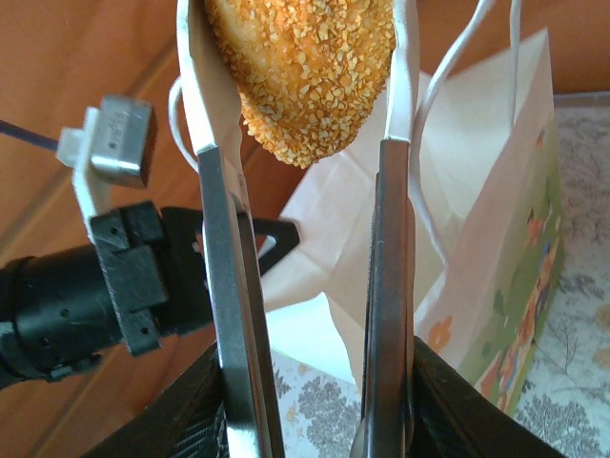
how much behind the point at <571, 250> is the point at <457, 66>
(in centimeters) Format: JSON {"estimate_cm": 19.5}
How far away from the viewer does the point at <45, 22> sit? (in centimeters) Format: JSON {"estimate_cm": 43.0}
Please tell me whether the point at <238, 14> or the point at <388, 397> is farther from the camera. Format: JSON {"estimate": "point at <238, 14>"}
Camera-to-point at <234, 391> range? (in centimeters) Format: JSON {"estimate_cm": 7.6}
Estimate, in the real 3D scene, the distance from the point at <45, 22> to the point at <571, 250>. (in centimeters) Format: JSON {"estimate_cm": 64.5}
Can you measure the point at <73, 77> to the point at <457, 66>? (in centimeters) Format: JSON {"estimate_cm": 55.2}
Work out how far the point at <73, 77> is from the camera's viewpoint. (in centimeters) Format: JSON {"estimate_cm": 46.9}
